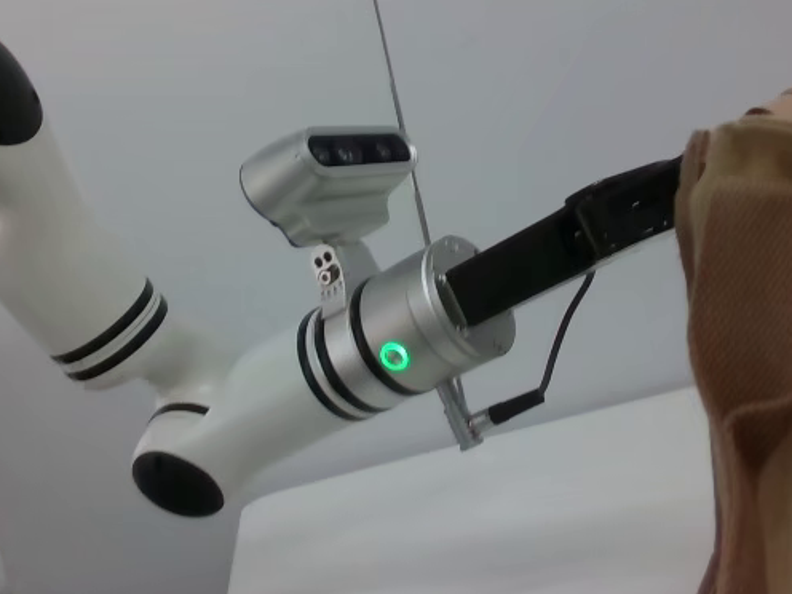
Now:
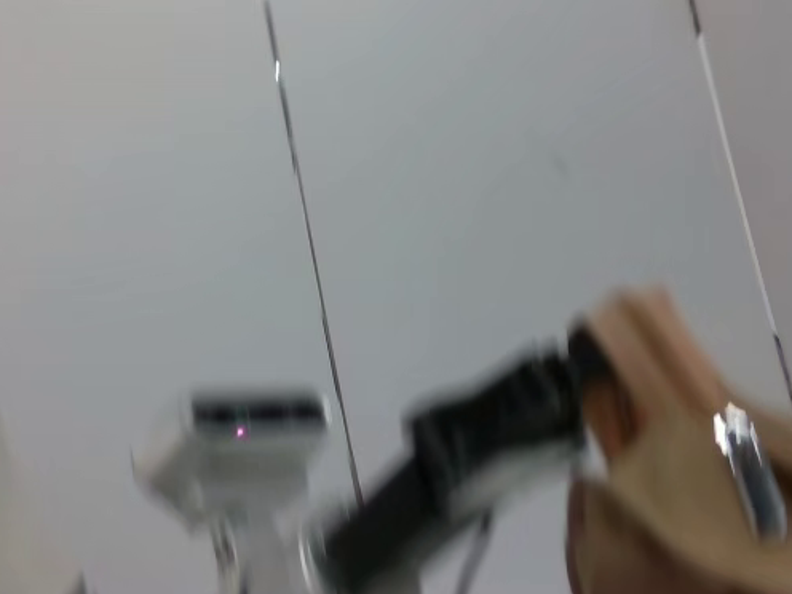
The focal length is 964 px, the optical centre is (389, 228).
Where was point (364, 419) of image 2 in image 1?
[428, 155]
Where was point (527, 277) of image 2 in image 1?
[597, 4]
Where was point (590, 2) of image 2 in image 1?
out of view
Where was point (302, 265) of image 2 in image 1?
out of view
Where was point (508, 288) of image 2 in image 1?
[576, 17]
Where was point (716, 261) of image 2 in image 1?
out of view
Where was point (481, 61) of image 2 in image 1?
out of view
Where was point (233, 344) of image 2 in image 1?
[294, 82]
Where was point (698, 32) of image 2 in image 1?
out of view
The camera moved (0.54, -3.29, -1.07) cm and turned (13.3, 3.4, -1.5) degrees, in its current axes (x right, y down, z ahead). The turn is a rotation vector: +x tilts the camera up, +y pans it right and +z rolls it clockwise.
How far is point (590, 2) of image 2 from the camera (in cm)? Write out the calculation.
Match in image 1: out of view, so can't triangulate
Estimated depth ≈ 90.2 cm
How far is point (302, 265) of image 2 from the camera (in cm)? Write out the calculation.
Match in image 1: out of view, so can't triangulate
Estimated depth ≈ 81.6 cm
